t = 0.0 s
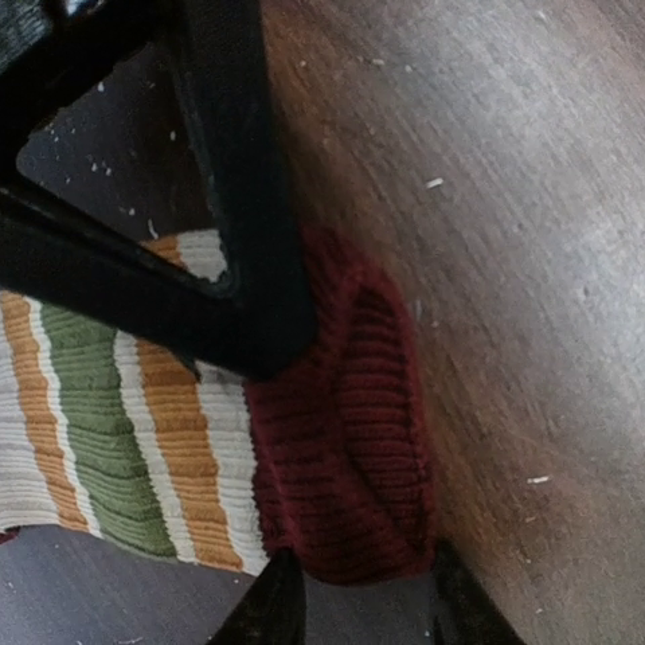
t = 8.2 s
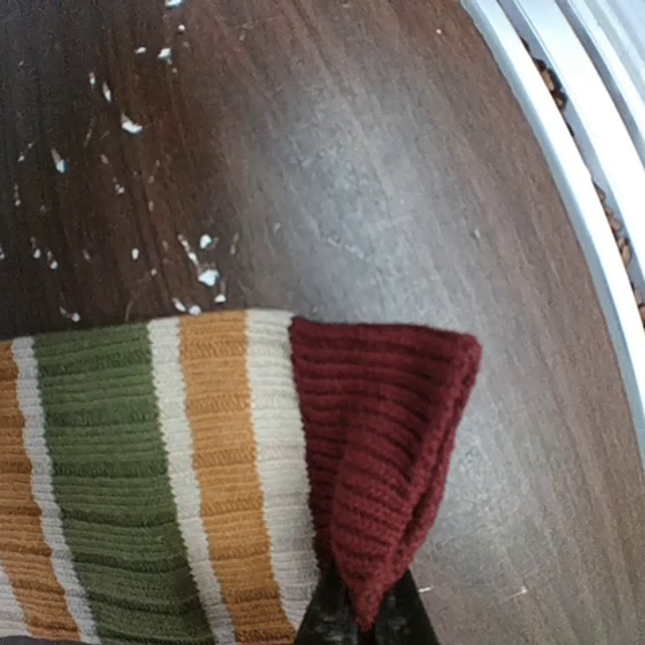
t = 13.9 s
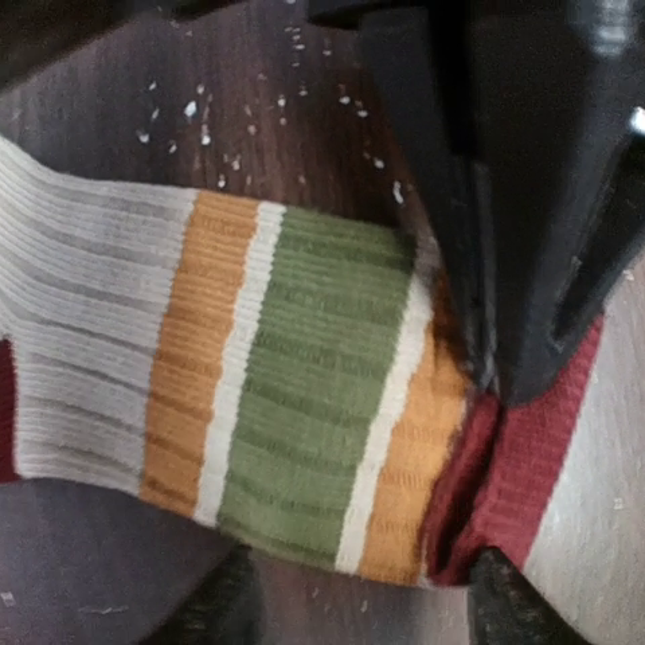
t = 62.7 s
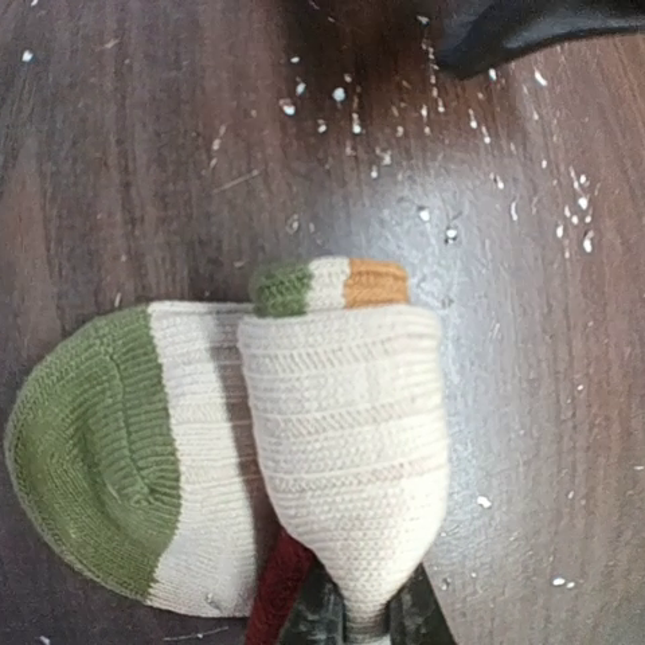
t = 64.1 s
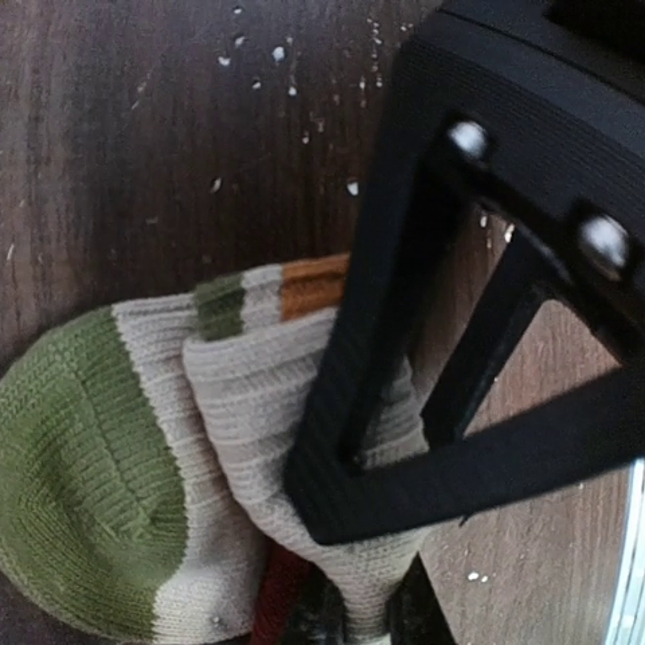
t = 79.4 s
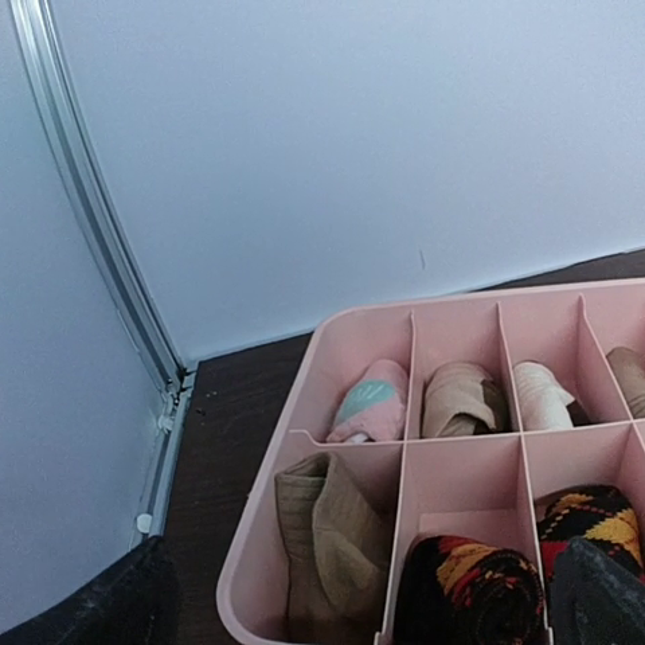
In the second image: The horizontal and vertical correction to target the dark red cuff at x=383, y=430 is 0.3 centimeters right and 3.4 centimeters up.
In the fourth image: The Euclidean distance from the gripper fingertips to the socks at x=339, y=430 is 4.3 centimeters.
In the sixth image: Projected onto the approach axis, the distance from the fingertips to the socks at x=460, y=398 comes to 16.3 centimeters.
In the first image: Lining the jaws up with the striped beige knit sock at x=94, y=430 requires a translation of 7.3 centimeters left and 2.0 centimeters up.
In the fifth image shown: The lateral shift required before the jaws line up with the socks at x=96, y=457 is 5.1 centimeters left.
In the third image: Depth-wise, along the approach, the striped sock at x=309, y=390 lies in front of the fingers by 2.6 centimeters.
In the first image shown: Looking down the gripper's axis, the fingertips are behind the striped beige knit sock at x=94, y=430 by 2.2 centimeters.
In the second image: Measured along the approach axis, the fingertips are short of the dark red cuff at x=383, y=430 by 0.9 centimeters.
